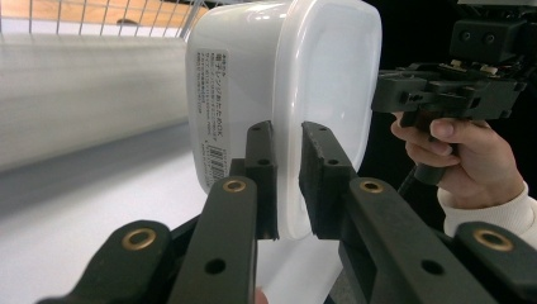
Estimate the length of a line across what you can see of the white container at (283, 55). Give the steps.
True span ≈ 12.6 cm
Edge pixels: (189, 119), (369, 119)
Apparent span = 369 − 189 = 180 px
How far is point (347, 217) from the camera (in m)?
0.08
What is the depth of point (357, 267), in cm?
7.4
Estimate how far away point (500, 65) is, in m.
0.22
